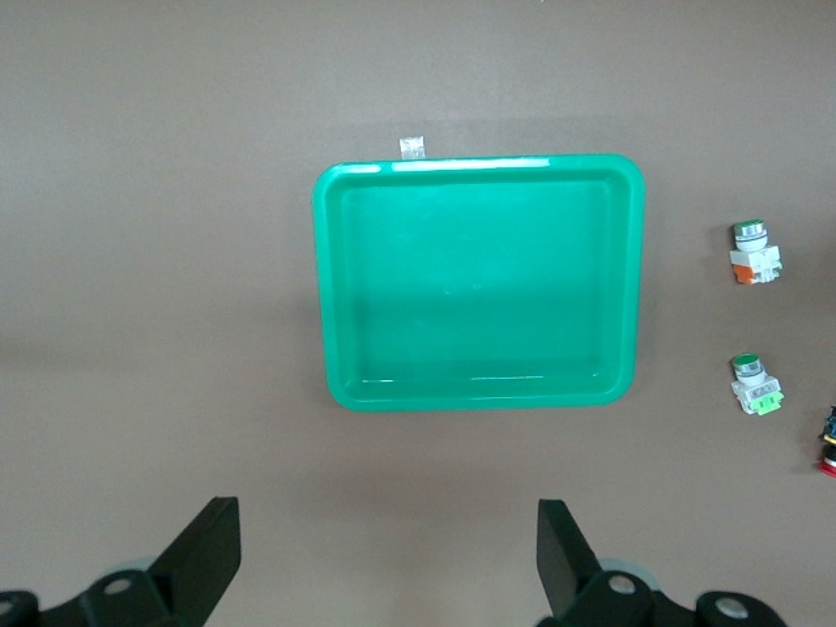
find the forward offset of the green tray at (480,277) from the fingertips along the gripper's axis 391 mm
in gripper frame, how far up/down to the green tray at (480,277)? up by 73 mm
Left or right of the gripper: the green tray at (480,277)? right
